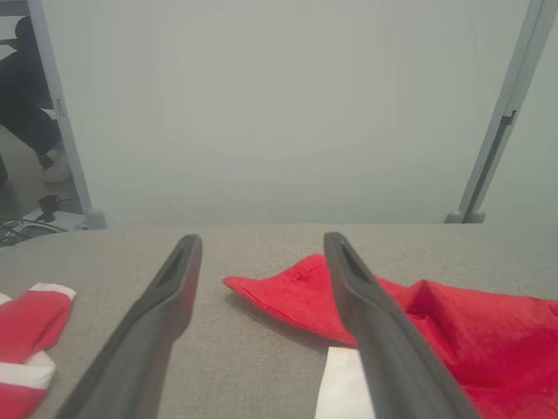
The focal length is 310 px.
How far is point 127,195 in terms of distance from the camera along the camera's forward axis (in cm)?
74.8

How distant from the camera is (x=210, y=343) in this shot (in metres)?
0.272

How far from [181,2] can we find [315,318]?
2.003ft

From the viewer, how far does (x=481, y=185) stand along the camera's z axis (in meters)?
0.808

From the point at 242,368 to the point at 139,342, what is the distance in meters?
0.215

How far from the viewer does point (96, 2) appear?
1.836 ft

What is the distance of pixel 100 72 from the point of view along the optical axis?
616 millimetres

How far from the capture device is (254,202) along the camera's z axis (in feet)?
2.562

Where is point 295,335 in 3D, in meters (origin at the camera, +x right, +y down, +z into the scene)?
(0.016, 0.118, 0.285)

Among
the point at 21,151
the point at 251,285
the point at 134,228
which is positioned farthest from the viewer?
the point at 21,151

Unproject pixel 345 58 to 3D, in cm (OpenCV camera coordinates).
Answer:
(13.8, -30.9, 64.4)

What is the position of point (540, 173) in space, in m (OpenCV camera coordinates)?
(0.684, -0.095, 0.804)

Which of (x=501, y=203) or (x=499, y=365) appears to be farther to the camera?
(x=501, y=203)

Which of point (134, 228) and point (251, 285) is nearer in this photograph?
point (251, 285)

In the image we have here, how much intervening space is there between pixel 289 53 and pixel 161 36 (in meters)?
0.255

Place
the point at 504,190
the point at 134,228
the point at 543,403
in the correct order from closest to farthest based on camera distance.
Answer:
the point at 543,403 → the point at 134,228 → the point at 504,190

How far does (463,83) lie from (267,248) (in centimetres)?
59.7

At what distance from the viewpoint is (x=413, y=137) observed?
2.406 feet

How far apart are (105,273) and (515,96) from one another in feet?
2.915

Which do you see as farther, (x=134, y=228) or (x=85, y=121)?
(x=85, y=121)

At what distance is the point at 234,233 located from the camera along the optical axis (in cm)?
46.0

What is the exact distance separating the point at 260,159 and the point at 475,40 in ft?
1.690

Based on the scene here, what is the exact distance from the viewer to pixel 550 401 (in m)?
0.194
